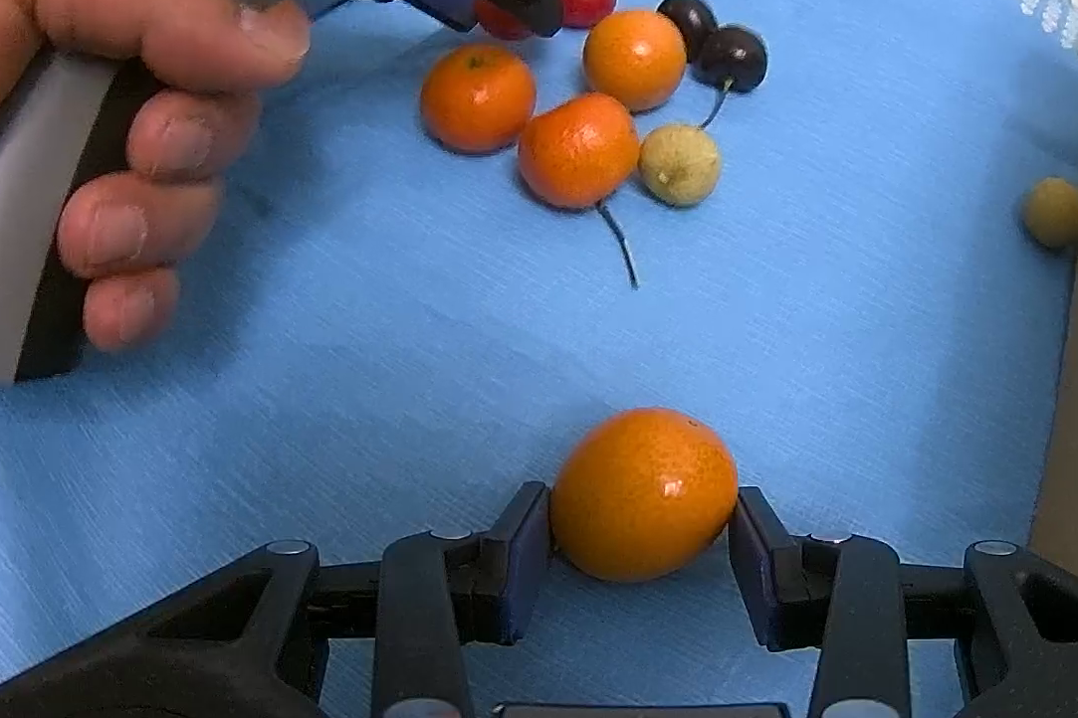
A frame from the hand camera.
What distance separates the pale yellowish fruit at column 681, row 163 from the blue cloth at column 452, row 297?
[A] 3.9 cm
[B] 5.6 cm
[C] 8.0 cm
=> [C] 8.0 cm
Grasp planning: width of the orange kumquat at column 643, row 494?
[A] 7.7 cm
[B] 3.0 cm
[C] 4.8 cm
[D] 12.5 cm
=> [B] 3.0 cm
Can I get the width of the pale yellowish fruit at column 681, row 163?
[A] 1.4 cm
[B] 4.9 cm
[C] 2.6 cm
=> [C] 2.6 cm
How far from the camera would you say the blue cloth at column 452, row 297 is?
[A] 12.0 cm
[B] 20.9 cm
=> [B] 20.9 cm
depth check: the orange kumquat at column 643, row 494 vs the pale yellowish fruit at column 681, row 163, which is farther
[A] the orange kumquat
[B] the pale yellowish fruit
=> [B] the pale yellowish fruit
